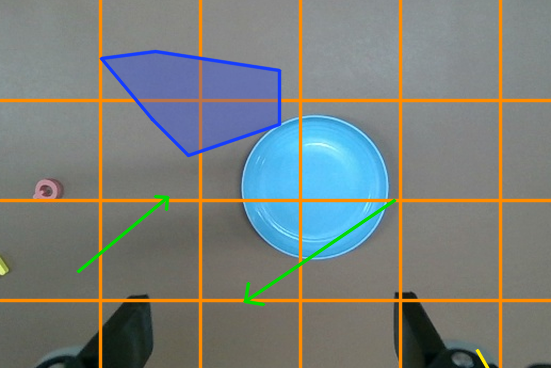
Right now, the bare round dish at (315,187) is 407 millimeters from the gripper tips.
